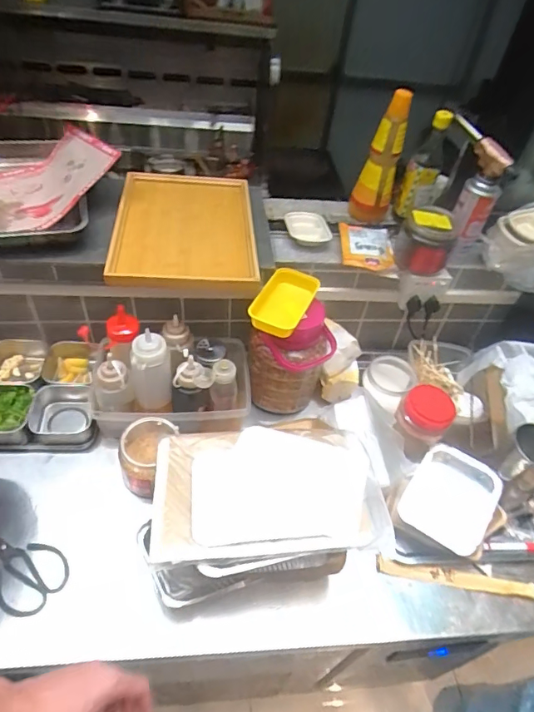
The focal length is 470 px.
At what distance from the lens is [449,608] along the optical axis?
754 millimetres

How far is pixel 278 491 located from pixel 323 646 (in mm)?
248

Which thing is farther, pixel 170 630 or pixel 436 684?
pixel 436 684

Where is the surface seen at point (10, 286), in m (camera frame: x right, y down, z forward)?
(-0.481, -0.130, 0.874)

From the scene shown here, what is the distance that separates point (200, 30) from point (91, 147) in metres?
1.204

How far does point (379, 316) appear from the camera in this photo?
1.055m

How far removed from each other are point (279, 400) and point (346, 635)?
415 millimetres

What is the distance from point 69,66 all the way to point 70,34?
11.2 centimetres

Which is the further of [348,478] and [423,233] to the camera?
[423,233]

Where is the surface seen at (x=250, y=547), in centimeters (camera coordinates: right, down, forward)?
(-2.2, 26.4, 64.1)

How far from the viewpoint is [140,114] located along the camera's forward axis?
1815 millimetres

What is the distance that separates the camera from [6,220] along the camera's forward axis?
851 millimetres

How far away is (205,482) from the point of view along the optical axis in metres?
0.713

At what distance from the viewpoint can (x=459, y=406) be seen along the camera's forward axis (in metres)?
0.949

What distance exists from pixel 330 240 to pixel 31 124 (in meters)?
1.363

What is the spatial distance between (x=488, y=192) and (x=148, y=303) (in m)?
0.695

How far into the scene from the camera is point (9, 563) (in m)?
0.715

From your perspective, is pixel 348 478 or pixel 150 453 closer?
pixel 348 478

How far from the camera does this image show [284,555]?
0.643 m

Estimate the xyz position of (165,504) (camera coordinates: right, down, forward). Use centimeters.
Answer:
(-14.9, 21.8, 68.6)

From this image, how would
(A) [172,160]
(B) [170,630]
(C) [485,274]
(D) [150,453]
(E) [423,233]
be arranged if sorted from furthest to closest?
(A) [172,160], (C) [485,274], (E) [423,233], (D) [150,453], (B) [170,630]

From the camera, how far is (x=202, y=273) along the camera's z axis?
83.2 cm

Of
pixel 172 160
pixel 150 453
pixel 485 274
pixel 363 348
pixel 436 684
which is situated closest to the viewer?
pixel 150 453
